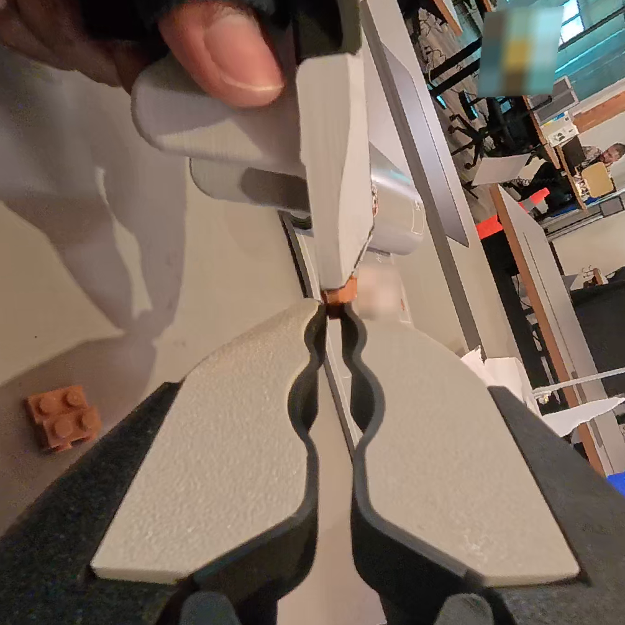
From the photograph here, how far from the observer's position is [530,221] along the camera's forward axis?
205.1cm

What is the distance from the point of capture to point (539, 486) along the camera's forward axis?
0.073 metres

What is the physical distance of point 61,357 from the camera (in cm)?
15.9

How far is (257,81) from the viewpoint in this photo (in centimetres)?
12.0

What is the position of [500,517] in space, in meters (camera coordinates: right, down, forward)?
(0.027, 0.029, 0.068)

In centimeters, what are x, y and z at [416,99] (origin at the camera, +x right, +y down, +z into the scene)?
(13.7, -27.3, 66.0)

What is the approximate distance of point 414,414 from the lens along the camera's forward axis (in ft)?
0.285

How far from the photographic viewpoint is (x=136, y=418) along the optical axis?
87 millimetres

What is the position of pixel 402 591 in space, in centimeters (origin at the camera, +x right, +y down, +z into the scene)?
(1.3, 4.0, 6.9)

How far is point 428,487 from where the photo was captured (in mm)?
73

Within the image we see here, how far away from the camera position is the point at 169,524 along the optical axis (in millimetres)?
69

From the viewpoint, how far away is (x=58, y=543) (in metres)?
0.066
